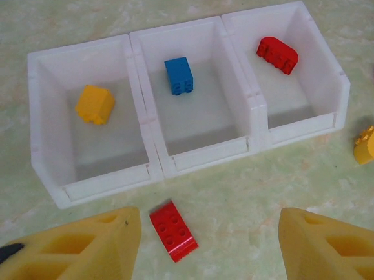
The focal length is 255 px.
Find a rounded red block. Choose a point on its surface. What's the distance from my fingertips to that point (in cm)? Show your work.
Where the fingertips would meet: pixel (209, 204), depth ≈ 9.5 cm
Rounded red block: pixel (278, 55), depth ≈ 37.6 cm
Ahead = object depth - fingertip depth = 37.6 - 9.5 = 28.1 cm
Right of the fingertips ≈ 10.5 cm
Down from the fingertips ≈ -13.4 cm
Total distance = √(ahead² + right² + down²) = √(28.1² + 10.5² + (-13.4)²) = 32.9 cm
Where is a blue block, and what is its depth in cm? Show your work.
Location: (179, 75)
Edge pixels: (175, 58), (184, 93)
Size in pixels = √((184 - 175)² + (93 - 58)²) = 36 px
Physical size ≈ 5.0 cm
Depth = focal length · physical size / size in pixels = 255 · 5.0 / 36 = 35.4 cm
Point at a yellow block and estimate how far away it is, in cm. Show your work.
Location: (94, 105)
Edge pixels: (87, 122), (102, 87)
Size in pixels = √((102 - 87)² + (122 - 87)²) = 38 px
Physical size ≈ 5.0 cm
Depth = focal length · physical size / size in pixels = 255 · 5.0 / 38 = 33.6 cm
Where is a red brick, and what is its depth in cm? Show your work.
Location: (173, 230)
Edge pixels: (158, 207), (186, 255)
Size in pixels = √((186 - 158)² + (255 - 207)²) = 56 px
Physical size ≈ 6.3 cm
Depth = focal length · physical size / size in pixels = 255 · 6.3 / 56 = 28.7 cm
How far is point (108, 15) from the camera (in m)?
0.43
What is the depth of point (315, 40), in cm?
33.2
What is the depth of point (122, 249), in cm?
7.6
